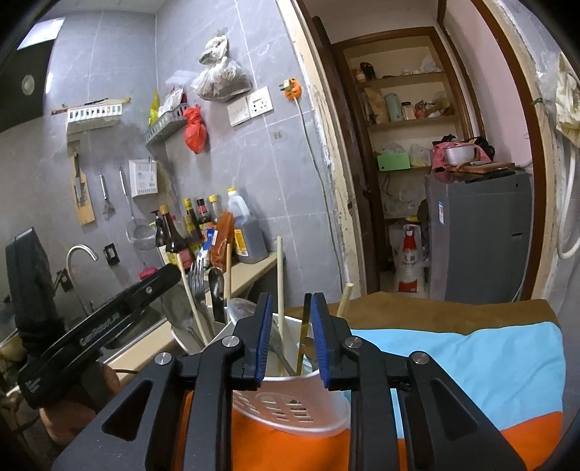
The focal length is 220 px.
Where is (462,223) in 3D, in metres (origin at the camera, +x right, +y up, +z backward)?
(0.728, 0.078, -0.718)

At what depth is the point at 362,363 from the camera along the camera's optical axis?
0.067 metres

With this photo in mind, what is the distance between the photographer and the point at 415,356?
0.066 meters

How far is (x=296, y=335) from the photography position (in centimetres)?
18.4

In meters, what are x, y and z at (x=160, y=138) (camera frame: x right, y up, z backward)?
(-0.573, 0.466, -0.801)

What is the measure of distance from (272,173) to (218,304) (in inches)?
20.78

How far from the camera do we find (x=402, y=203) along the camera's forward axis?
1.618 meters

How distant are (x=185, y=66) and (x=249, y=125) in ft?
1.662

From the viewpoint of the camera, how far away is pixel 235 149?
70.6 cm

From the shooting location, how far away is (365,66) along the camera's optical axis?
133.0cm

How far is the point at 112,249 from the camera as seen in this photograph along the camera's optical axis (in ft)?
2.173

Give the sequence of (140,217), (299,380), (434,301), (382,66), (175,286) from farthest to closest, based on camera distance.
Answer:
(382,66) → (140,217) → (434,301) → (175,286) → (299,380)

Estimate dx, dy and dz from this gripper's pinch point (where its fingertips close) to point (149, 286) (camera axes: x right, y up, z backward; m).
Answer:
(-0.107, 0.003, -0.014)

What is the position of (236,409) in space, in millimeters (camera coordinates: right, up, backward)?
(-61, -199, -206)

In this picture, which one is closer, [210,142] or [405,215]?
[210,142]

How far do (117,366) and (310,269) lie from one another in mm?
631

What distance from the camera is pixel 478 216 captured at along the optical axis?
0.675m

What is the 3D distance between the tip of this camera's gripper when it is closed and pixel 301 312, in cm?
26.7

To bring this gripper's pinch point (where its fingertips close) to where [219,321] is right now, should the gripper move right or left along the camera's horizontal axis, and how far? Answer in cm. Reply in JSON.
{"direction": "left", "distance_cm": 7.8}

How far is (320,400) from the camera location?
0.457ft

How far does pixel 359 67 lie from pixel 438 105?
2.404 feet

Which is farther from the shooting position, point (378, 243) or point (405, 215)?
point (378, 243)

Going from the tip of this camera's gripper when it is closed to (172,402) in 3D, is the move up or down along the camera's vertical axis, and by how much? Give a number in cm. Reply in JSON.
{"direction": "down", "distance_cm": 1.6}

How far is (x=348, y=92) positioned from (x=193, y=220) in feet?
4.992

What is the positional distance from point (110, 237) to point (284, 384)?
35.46 inches

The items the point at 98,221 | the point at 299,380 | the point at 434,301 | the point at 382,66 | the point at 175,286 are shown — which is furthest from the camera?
the point at 382,66

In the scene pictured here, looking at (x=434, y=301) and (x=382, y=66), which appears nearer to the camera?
(x=434, y=301)
